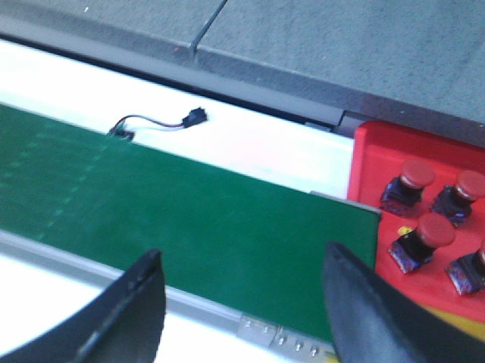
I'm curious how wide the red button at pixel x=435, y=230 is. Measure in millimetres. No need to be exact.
approximately 37 millimeters
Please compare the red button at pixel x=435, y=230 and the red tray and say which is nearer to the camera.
the red button
